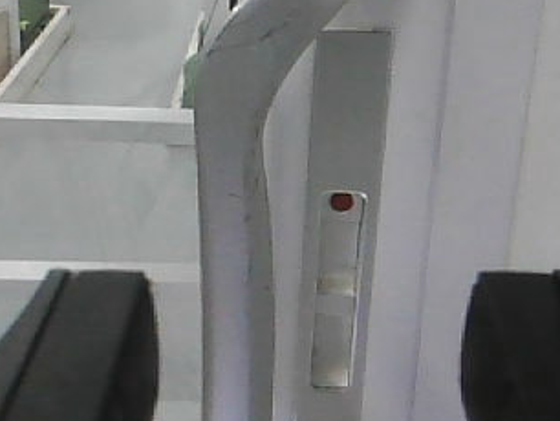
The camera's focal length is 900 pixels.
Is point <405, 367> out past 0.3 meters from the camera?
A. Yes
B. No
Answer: A
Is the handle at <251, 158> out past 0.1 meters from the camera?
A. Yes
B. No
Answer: A
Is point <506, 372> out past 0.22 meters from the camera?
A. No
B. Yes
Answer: A
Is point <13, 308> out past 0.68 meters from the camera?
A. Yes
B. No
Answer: B
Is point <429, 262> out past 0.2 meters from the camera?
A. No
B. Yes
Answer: B
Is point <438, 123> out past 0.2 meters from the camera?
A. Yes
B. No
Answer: A
